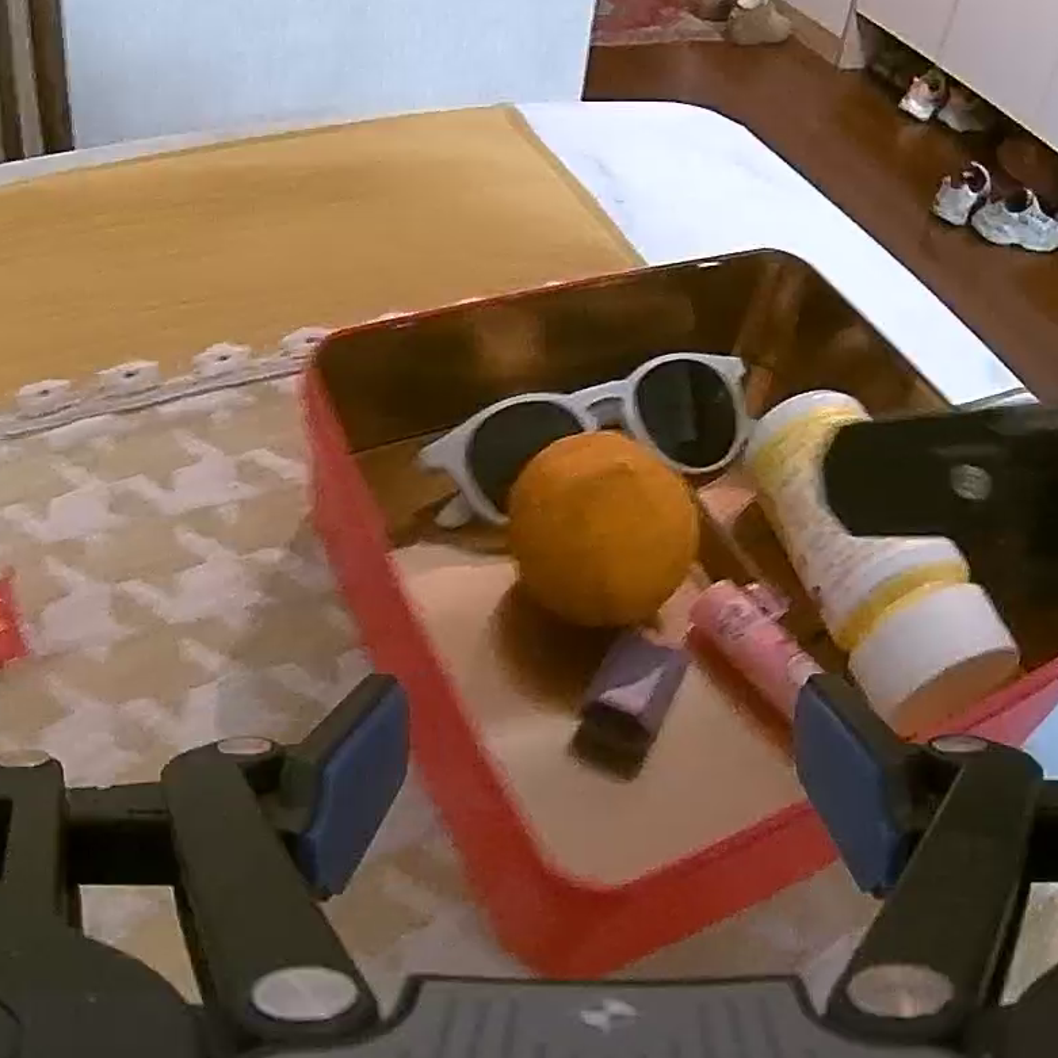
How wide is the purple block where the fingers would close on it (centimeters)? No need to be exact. Roughly 2 centimeters.
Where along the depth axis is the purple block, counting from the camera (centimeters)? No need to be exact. Roughly 26 centimeters.
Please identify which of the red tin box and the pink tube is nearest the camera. The red tin box.
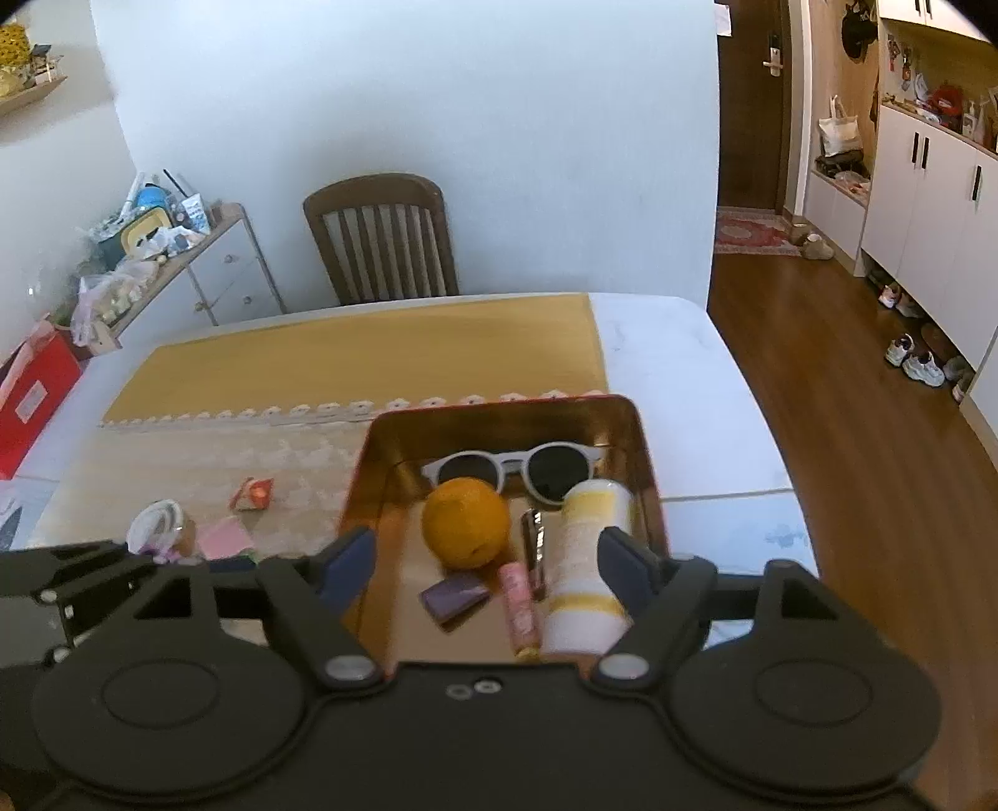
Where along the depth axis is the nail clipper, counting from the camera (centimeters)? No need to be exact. Roughly 28 centimeters.
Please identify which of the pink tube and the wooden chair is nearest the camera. The pink tube.
